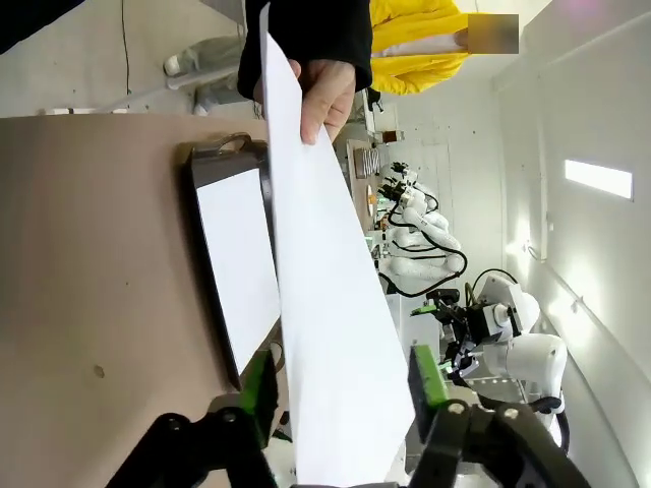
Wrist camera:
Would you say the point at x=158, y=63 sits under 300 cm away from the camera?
Yes
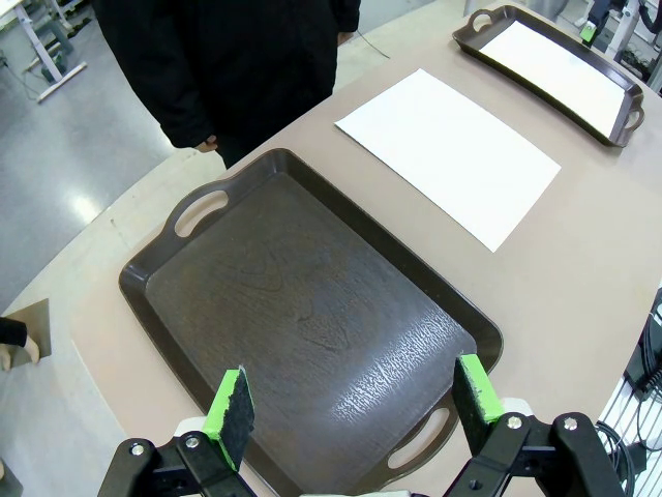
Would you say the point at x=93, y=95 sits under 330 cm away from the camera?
Yes
